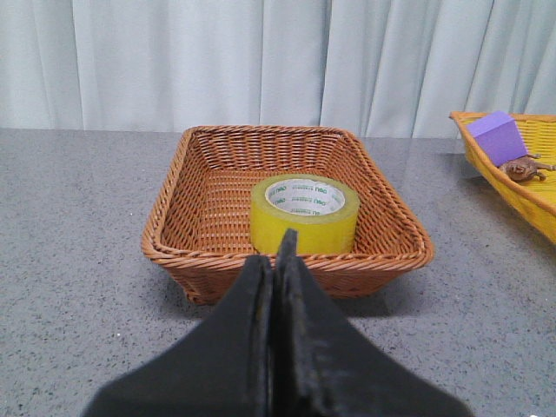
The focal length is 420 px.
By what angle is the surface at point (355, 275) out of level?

54°

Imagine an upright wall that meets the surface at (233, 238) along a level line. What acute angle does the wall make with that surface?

89°

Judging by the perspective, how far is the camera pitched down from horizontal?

28°

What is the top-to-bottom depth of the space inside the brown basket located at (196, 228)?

57 mm

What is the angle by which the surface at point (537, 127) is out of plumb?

14°

